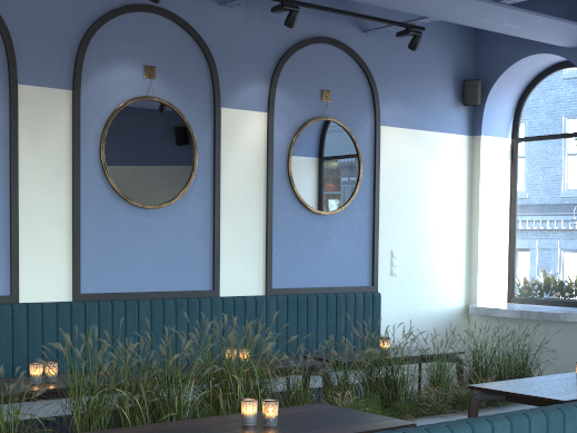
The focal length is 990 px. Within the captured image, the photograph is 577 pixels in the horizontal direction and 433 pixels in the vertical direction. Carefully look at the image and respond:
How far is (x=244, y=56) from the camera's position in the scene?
27.0 feet

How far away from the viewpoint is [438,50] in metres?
9.68

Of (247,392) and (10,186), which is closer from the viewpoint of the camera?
(247,392)

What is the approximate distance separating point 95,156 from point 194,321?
1501mm

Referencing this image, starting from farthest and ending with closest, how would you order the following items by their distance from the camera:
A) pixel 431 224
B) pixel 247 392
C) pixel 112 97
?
pixel 431 224 > pixel 112 97 > pixel 247 392

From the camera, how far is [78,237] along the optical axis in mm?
7224

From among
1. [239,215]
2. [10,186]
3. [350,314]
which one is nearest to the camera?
[10,186]

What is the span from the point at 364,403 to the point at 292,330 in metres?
2.51

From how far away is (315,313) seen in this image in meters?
8.56

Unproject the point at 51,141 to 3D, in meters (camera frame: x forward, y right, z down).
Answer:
(7.14, -1.70, -0.53)

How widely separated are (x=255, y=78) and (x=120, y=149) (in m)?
1.43

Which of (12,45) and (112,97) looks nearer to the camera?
(12,45)

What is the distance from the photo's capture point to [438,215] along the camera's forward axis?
9.67 m

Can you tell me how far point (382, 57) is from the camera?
9.21m

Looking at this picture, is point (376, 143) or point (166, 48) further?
point (376, 143)

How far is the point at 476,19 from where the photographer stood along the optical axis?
8.00 m

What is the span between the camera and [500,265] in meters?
10.1

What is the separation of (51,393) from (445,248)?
502cm

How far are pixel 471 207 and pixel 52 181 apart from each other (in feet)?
14.9

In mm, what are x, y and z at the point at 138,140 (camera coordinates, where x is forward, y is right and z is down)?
(7569, -1141, -570)

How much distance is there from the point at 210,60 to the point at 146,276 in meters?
1.80

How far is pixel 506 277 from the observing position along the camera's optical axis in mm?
10149

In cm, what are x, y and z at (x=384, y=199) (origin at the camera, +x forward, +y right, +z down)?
(921, 89, -15)
